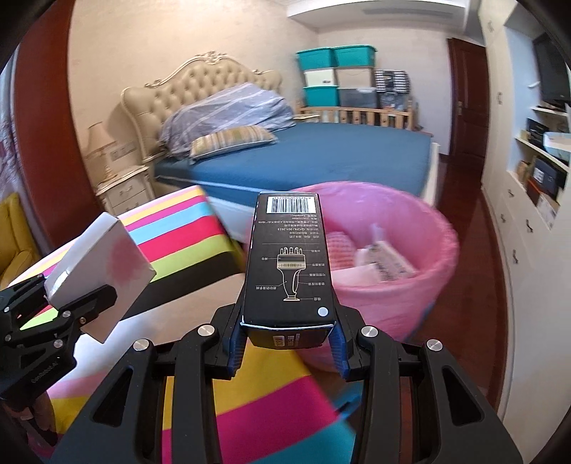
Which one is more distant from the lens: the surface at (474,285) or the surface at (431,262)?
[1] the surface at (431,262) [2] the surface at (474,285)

[2] the surface at (474,285)

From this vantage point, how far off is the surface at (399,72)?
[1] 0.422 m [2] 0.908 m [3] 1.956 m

[3] 1.956 m

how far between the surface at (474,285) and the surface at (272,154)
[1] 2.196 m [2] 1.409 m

[2] 1.409 m

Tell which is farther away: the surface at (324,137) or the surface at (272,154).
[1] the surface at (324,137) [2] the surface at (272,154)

[1] the surface at (324,137)

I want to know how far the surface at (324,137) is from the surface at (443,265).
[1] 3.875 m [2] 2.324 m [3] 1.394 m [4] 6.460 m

[3] 1.394 m

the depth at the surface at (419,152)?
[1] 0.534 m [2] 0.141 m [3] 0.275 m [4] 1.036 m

[4] 1.036 m

